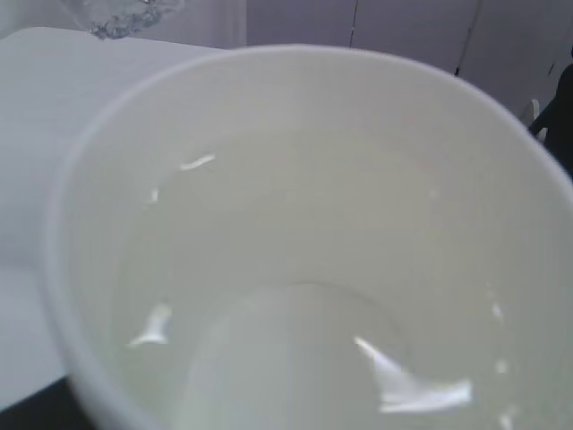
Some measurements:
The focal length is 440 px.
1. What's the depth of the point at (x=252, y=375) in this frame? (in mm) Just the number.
193
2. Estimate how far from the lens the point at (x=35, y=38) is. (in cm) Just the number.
54.9
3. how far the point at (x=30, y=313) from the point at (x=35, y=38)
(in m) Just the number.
0.429
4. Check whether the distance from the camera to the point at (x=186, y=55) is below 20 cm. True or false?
false
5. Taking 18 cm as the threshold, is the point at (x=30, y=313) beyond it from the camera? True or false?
true
